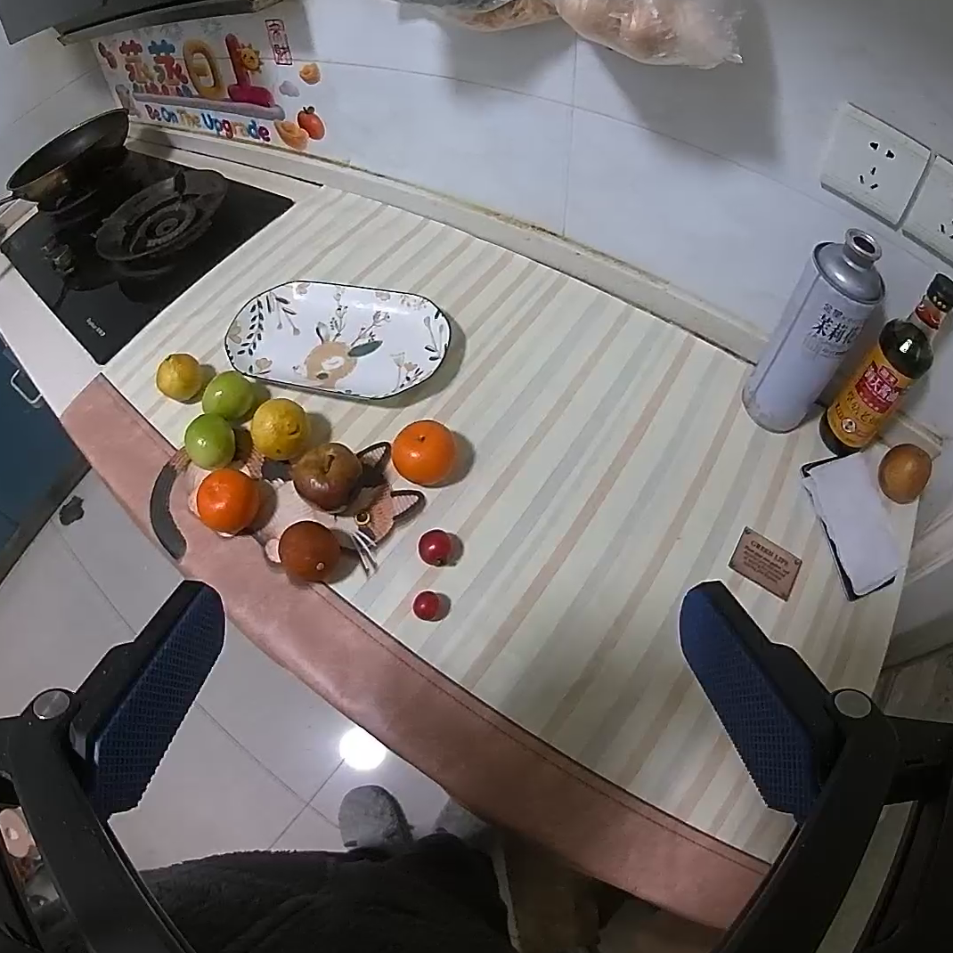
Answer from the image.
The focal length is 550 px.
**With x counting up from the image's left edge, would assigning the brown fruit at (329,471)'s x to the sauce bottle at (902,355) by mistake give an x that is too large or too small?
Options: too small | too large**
too small

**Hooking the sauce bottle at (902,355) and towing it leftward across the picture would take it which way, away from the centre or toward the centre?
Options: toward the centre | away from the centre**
toward the centre

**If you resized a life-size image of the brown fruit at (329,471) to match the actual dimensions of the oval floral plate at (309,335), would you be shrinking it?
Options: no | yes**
no

